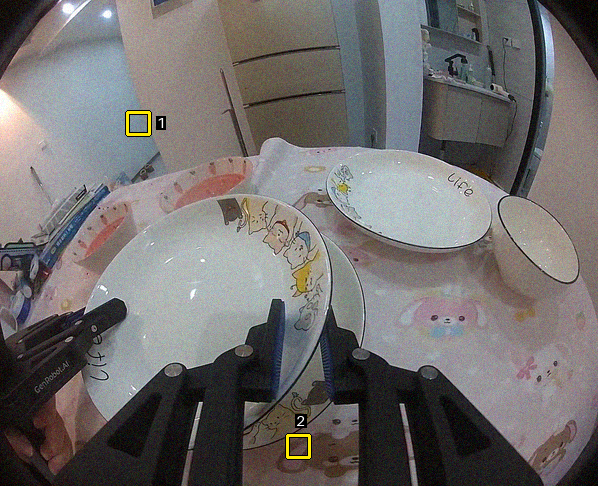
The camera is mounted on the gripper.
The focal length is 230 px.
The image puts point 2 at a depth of 0.109 m.
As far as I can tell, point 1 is 2.411 m from the camera.
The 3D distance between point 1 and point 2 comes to 3.860 m.
